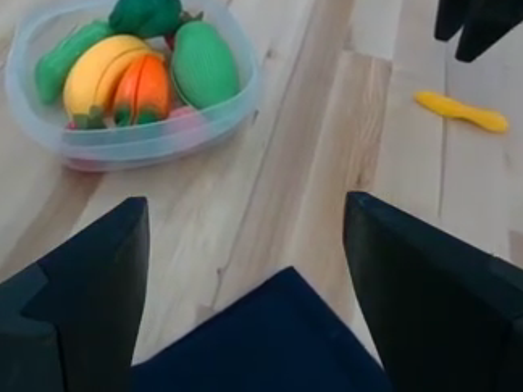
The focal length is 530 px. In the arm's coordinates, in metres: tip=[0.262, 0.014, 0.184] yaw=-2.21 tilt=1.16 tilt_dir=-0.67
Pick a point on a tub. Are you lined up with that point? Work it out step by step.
Tub: at (131, 137)
Going straight down, the gripper lands: below the image
Gap right in the image: about -0.039 m
Gap up in the image: about 0.164 m
Image right, in the arm's axes = (cos(yaw), sin(yaw)) = (cos(-2.21), sin(-2.21)) = (-0.597, -0.803)
Image up, in the arm's axes = (-sin(yaw), cos(yaw)) = (0.803, -0.597)
Move = gap right * image right + gap up * image up = -0.039 * (-0.597, -0.803) + 0.164 * (0.803, -0.597) = (0.155, -0.067) m
New position = tip + move = (0.262, 0.014) + (0.155, -0.067) = (0.417, -0.053) m
Distance to move = sqrt(0.155^2 + (-0.067)^2) = 0.169 m
Lined up (within 0.02 m)? 0.169 >= 0.02, so no
